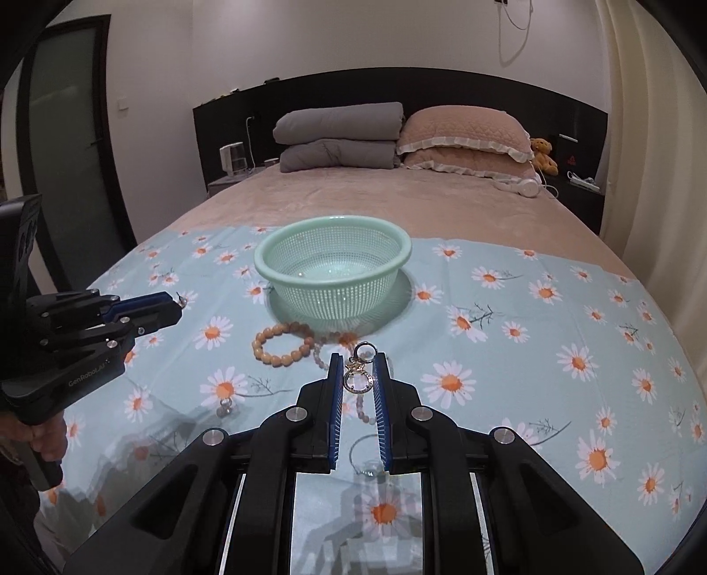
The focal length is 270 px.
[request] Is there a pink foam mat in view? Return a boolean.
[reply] False
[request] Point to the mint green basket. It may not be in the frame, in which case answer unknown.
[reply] (332, 266)
